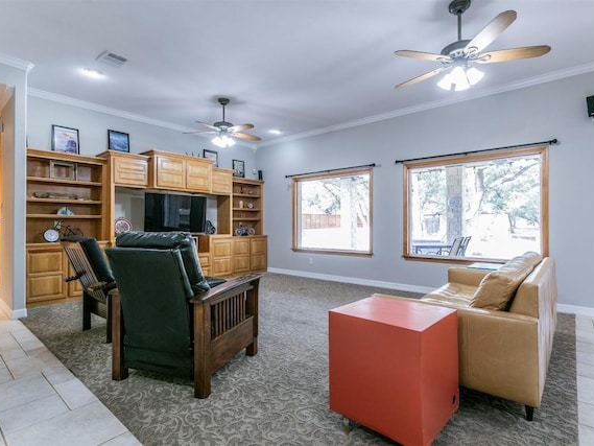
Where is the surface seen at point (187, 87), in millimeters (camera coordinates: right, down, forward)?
(-1512, -1866, 4350)

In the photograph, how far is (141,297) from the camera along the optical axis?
6.78 feet

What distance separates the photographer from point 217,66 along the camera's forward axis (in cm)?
378

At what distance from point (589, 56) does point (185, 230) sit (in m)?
6.23

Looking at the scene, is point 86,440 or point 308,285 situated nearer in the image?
point 86,440

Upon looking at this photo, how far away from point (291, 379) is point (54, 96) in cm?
518

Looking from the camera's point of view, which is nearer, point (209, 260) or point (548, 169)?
point (548, 169)

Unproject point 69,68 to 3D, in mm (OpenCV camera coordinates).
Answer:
(-2764, -1874, 3804)

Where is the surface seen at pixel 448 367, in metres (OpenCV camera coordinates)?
(0.78, 0.74, 1.66)

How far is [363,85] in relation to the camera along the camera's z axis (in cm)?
435

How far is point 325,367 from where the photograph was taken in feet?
8.10

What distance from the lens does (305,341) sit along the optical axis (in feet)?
9.86

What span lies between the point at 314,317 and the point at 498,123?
144 inches

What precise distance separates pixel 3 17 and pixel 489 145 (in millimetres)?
5680

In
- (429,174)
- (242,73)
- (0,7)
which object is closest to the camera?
(0,7)

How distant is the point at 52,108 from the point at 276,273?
4841mm

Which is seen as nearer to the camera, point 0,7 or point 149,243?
point 149,243

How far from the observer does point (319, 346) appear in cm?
289

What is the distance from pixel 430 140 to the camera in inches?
199

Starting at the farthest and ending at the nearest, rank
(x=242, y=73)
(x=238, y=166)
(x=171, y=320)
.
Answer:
(x=238, y=166)
(x=242, y=73)
(x=171, y=320)

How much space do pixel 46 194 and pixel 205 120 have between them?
2.76m

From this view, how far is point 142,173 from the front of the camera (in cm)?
516

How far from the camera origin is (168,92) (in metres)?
4.53
